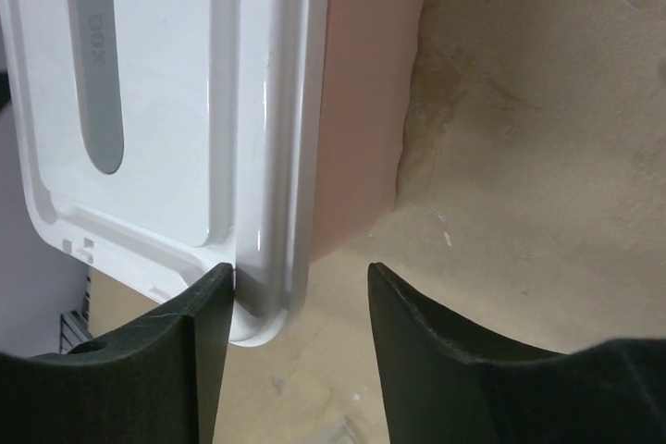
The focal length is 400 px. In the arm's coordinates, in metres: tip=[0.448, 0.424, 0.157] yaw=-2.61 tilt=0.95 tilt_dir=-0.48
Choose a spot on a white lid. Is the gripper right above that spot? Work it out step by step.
White lid: pixel (187, 198)
Where the gripper would land: (300, 269)
Gap right in the picture ≈ -0.043 m
Gap up in the picture ≈ 0.025 m
Picture right, in the arm's axes = (cos(yaw), sin(yaw)) = (cos(-2.61), sin(-2.61)) = (-0.862, -0.507)
Picture up, in the arm's axes = (-sin(yaw), cos(yaw)) = (0.507, -0.862)
Move = gap right * picture right + gap up * picture up = -0.043 * (-0.862, -0.507) + 0.025 * (0.507, -0.862) = (0.050, 0.000) m
Target = tip + move = (0.448, 0.424) + (0.050, 0.000) = (0.498, 0.424) m
Distance to move = sqrt(0.050^2 + 0.000^2) = 0.050 m
Lined up (within 0.02 m)? 0.050 >= 0.02, so no
